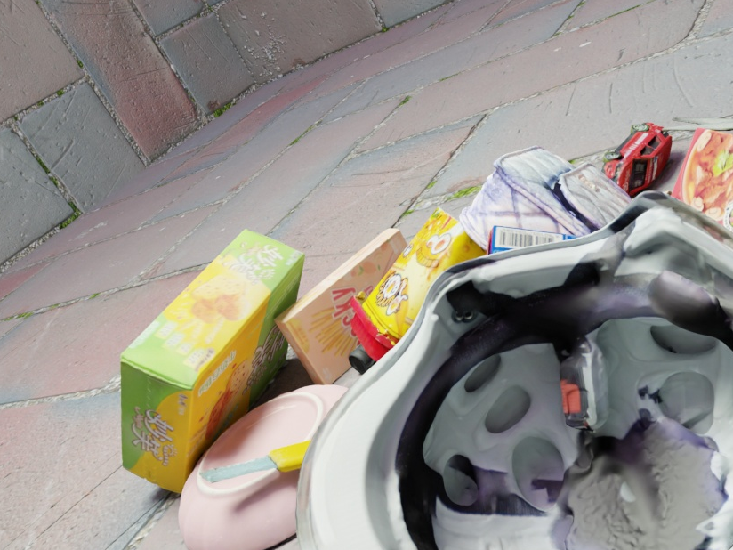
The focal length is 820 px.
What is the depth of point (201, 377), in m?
0.740
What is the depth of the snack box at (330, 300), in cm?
82.0
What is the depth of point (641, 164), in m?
0.816
